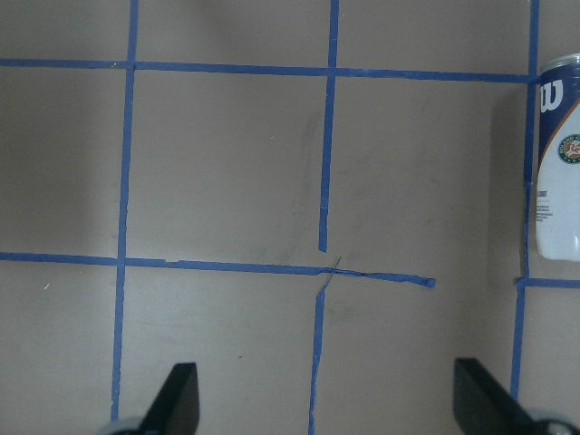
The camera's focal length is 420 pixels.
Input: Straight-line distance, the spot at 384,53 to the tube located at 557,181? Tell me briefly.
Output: 0.237 m
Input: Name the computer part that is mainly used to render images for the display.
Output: The graphics processor (GPU)
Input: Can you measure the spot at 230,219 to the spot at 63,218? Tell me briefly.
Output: Around 0.205 m, point to point.
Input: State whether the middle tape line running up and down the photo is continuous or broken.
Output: It is broken, with a gap partway along it.
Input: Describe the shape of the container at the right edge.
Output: It is cylindrical.
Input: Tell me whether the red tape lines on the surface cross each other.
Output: The tape lines do cross each other, but they are blue, not red.
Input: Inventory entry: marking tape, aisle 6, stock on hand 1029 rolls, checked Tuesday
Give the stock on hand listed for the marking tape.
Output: 1029 rolls
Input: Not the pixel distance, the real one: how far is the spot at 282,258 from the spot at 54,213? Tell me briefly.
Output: About 0.284 m apart.
